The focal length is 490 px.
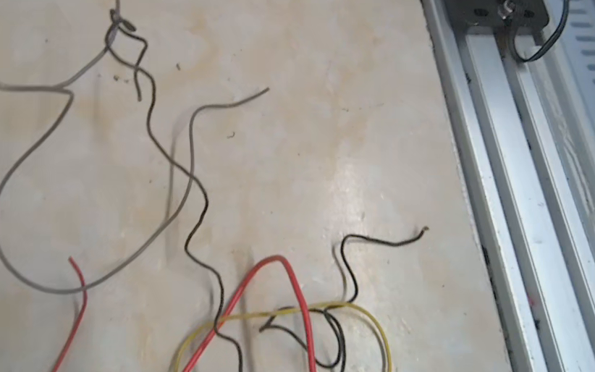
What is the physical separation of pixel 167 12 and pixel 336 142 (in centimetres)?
12.7

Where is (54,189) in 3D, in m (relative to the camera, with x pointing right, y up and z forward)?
(-0.125, -0.002, 0.238)

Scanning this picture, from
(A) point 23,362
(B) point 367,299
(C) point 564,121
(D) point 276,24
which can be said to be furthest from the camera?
(C) point 564,121

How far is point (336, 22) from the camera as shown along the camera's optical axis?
0.312m

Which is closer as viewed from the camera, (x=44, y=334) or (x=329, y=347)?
(x=44, y=334)

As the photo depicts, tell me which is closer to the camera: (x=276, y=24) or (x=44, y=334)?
(x=44, y=334)

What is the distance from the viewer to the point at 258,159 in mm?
272

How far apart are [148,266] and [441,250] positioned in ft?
0.519

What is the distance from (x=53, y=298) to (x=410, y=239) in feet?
0.608

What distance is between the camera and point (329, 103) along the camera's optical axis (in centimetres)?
29.4

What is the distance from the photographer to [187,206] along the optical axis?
0.834ft

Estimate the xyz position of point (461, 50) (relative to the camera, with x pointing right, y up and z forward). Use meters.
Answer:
(0.109, 0.087, 0.337)

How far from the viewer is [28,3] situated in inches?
10.22

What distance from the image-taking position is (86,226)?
0.237 metres

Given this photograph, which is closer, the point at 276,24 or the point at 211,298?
the point at 211,298

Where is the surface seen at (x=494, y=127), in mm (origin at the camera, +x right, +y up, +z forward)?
(119, 36, 316)

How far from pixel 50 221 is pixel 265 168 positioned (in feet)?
0.376

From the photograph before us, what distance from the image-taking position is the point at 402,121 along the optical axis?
0.303 metres

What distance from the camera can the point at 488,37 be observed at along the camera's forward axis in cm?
33.8

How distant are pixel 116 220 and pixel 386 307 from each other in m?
0.144

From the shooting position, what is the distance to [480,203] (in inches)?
11.93

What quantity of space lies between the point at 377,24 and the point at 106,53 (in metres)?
0.175

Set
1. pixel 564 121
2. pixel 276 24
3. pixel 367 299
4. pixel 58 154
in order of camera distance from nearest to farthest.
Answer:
pixel 58 154, pixel 367 299, pixel 276 24, pixel 564 121
